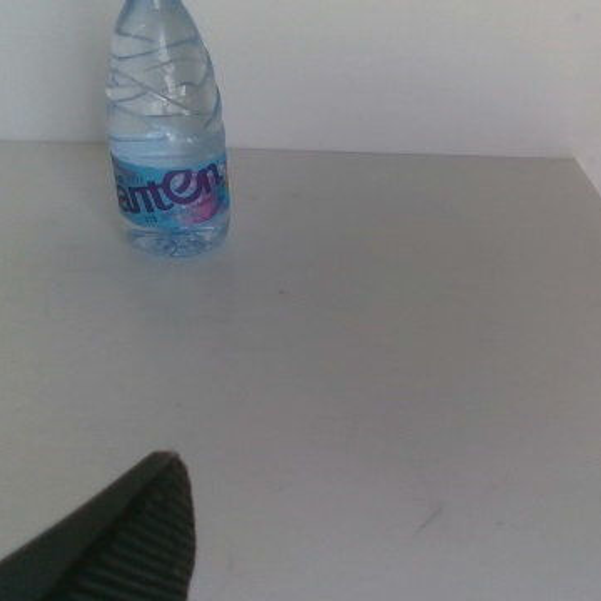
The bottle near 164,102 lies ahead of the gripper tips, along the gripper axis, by 336 millimeters.
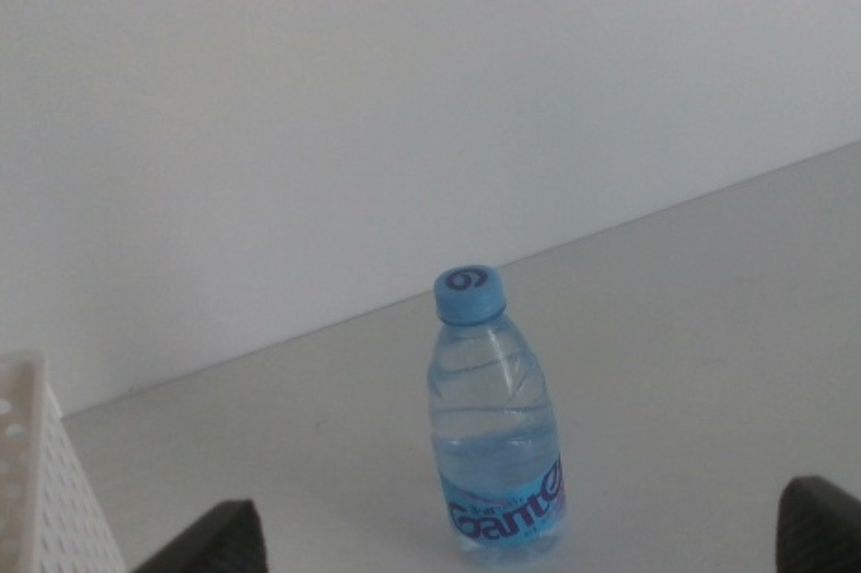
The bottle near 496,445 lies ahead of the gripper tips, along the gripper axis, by 265 millimeters.
